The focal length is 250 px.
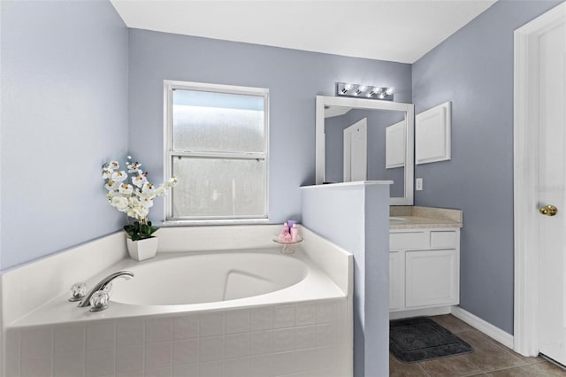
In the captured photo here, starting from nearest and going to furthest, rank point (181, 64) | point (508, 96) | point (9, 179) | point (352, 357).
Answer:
1. point (9, 179)
2. point (352, 357)
3. point (508, 96)
4. point (181, 64)

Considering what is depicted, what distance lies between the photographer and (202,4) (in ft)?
5.77

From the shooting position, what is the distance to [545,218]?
1.55 metres

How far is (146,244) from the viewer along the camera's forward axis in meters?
1.80

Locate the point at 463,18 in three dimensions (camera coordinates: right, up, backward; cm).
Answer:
(137, 129, -192)

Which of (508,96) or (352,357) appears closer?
(352,357)

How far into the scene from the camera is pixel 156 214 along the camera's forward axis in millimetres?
2039

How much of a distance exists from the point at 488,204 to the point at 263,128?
1813 mm

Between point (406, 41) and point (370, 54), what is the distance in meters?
0.30

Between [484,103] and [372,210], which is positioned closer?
[372,210]

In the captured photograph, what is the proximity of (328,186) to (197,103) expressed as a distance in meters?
1.37

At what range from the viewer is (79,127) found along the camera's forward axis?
139 cm

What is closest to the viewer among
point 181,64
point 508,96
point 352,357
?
point 352,357

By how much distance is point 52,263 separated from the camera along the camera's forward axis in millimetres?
1136

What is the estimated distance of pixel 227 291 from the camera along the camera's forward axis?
1.87 metres

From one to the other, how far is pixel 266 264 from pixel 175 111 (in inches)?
57.2

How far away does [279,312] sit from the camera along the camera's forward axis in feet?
3.56

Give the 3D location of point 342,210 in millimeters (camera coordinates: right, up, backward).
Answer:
(319, -116, -1362)

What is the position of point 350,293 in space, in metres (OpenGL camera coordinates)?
(0.31, -0.49, -1.18)

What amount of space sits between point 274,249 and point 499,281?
1.58 m

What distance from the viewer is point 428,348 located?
5.46 feet

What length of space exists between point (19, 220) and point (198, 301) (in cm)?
116

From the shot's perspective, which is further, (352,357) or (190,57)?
(190,57)
